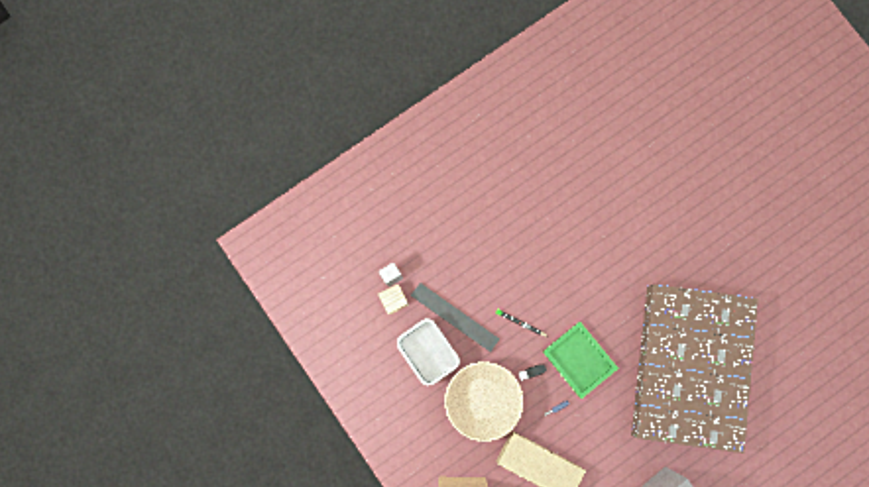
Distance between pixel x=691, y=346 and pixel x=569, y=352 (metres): 0.187
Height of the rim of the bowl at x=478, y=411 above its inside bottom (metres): 0.050
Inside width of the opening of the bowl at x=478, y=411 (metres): 0.114
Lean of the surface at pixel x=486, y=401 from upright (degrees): 90
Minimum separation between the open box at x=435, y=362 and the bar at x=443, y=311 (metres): 0.014
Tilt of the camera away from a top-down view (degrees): 9
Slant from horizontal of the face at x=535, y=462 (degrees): 0
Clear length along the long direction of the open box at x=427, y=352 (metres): 0.081
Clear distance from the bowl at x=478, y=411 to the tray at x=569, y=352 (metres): 0.072
